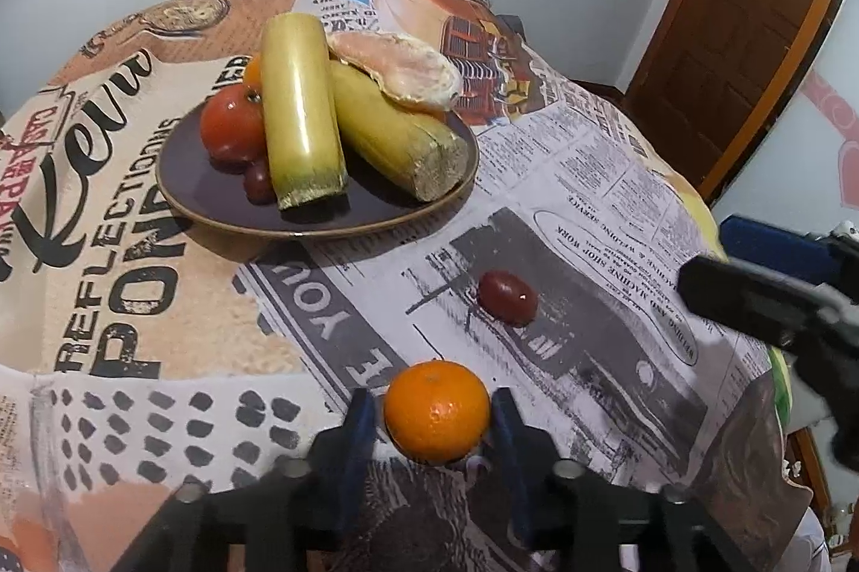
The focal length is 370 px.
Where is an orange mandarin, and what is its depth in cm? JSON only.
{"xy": [437, 411], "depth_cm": 10.5}
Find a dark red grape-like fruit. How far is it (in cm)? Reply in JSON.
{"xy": [507, 299], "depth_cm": 15.9}
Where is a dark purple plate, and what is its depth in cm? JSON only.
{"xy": [204, 193], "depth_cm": 15.5}
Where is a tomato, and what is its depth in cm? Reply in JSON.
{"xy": [233, 123], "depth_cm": 15.4}
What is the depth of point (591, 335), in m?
0.170
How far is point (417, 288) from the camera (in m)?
0.162
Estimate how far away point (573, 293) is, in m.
0.184
